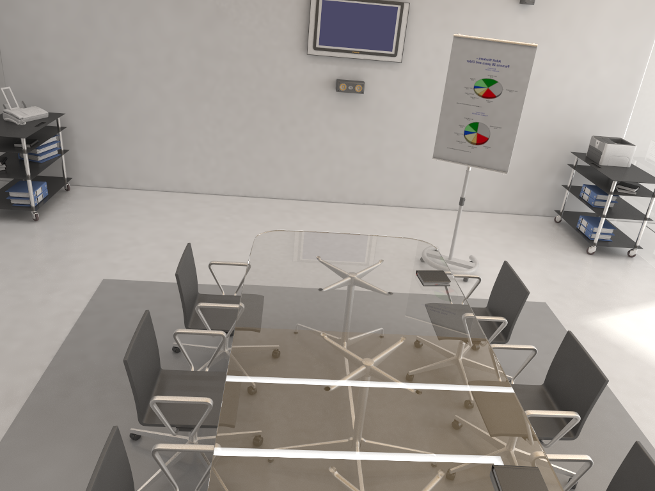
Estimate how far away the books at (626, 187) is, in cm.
578.7
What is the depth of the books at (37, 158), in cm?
590.3
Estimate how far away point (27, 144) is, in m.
5.421
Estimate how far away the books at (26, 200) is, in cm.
567.5
